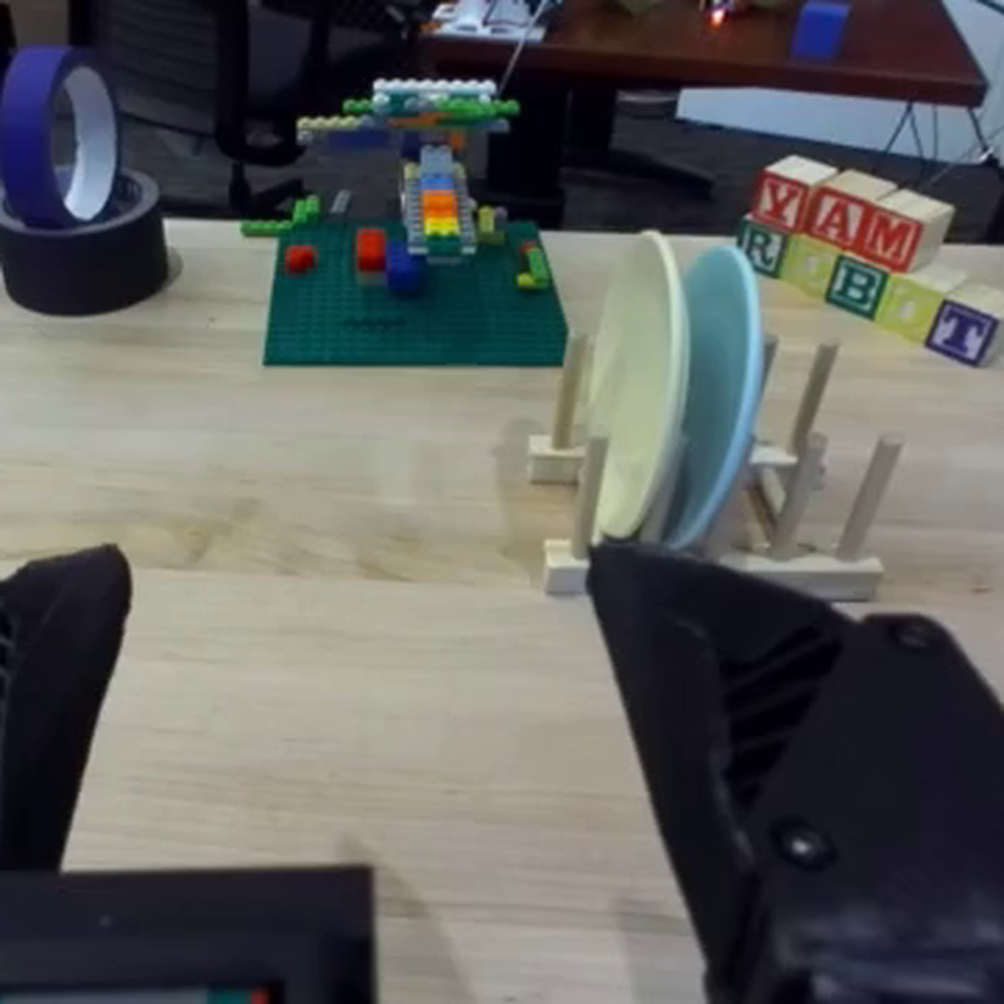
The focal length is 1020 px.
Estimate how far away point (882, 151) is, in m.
2.897
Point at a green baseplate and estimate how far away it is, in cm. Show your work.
Pixel: (472, 322)
Opposite edges: (274, 292), (553, 292)
Size in the image = 553 - 274 = 279 px
True size ≈ 15.6 cm
Depth = focal length · true size / size in the image = 1020 · 15.6 / 279 = 57.0 cm
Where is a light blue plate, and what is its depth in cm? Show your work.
Pixel: (720, 277)
Opposite edges: (707, 531), (729, 247)
Size in the image = √((729 - 707)² + (531 - 247)²) = 285 px
True size ≈ 10.0 cm
Depth = focal length · true size / size in the image = 1020 · 10.0 / 285 = 35.8 cm
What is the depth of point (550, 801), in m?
0.327
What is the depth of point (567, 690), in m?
0.362
